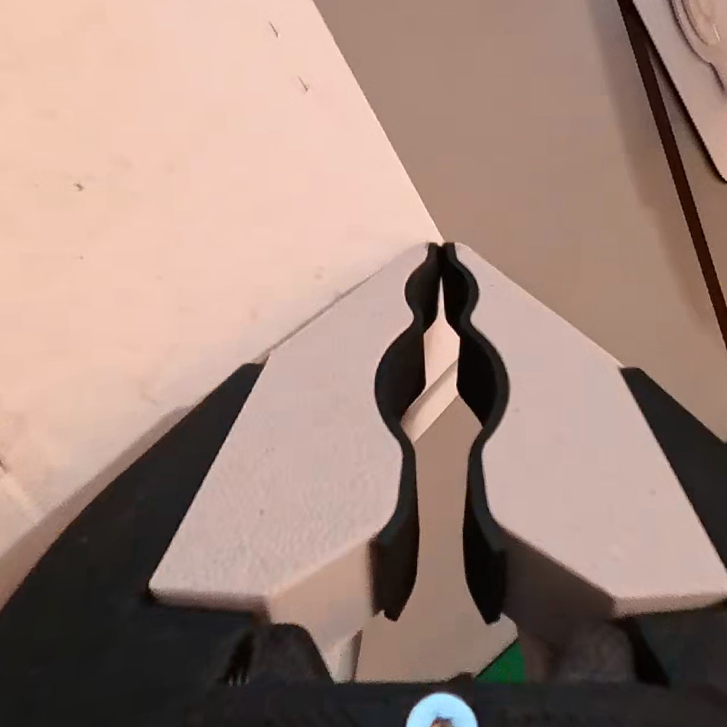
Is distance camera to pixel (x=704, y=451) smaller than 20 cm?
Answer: Yes
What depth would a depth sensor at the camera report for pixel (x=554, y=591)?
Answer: 6.8 cm
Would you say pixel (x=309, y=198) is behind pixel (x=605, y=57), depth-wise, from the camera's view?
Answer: No
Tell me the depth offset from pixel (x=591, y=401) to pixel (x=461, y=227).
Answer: 15.2 cm
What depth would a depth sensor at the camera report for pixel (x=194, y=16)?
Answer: 12.0 cm
